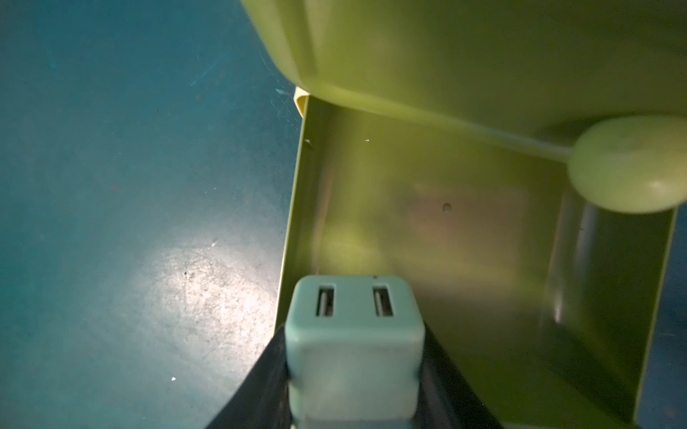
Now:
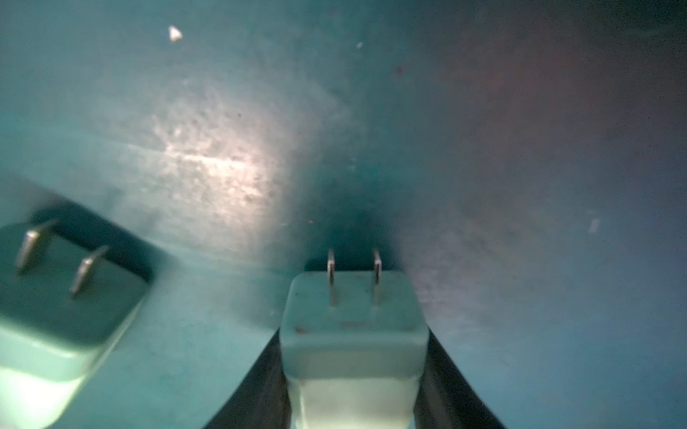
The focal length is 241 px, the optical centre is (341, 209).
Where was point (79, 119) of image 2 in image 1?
[126, 413]
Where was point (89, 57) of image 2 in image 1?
[138, 391]
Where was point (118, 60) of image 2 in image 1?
[148, 392]
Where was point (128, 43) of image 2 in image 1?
[154, 387]
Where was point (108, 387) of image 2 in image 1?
out of view
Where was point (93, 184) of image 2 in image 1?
out of view
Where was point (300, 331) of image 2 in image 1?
moved
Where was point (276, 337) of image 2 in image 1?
on the gripper
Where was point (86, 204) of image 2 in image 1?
out of view
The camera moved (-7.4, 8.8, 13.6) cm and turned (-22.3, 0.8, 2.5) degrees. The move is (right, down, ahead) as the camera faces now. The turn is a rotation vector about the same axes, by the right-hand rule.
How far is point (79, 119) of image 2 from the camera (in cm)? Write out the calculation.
In image 1: (126, 413)
Lens distortion: small, but non-square pixels can throw off triangulation
Estimated depth: about 6.6 cm
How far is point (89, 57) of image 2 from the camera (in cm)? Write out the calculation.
In image 1: (138, 391)
Lens distortion: small, but non-square pixels can throw off triangulation
Estimated depth: about 6.1 cm
